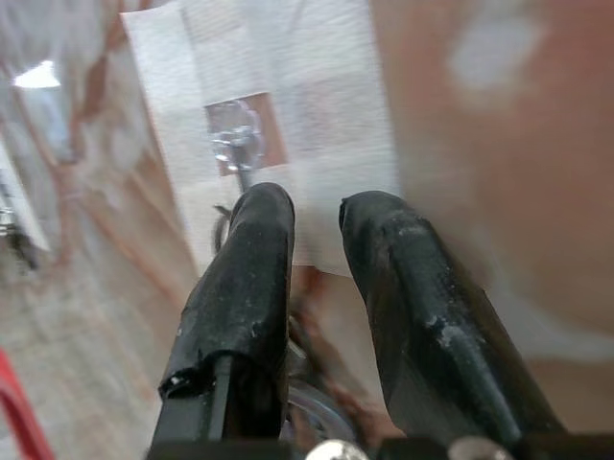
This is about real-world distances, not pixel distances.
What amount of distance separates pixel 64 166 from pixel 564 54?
0.239 meters

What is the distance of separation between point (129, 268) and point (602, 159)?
210mm

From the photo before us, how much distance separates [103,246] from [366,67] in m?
0.193

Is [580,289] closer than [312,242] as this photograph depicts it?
Yes

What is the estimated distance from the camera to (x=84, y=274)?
0.259 m

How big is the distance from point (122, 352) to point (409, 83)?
0.847 ft

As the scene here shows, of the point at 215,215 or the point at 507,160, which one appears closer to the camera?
the point at 507,160

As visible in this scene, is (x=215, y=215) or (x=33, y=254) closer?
(x=215, y=215)

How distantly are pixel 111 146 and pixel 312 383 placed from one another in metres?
0.137

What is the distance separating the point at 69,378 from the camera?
1.261ft

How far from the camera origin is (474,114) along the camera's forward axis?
84 millimetres

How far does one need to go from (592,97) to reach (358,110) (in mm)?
49

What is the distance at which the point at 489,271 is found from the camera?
9.1 centimetres

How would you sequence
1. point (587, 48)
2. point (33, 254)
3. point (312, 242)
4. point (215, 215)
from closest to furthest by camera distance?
1. point (587, 48)
2. point (312, 242)
3. point (215, 215)
4. point (33, 254)

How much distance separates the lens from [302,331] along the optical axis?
0.137 m

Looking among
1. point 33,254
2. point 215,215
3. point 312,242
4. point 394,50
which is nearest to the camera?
point 394,50

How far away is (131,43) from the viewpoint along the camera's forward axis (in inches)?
5.69

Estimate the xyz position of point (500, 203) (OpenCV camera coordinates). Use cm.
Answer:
(4.3, -0.4, 8.5)

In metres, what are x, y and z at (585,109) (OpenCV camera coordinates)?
(0.052, -0.021, 0.072)

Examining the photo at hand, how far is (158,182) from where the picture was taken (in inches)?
6.47

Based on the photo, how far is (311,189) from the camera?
116 mm

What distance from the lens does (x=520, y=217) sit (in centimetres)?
8.4

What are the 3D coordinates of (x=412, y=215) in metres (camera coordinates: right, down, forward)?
(0.026, -0.002, 0.093)
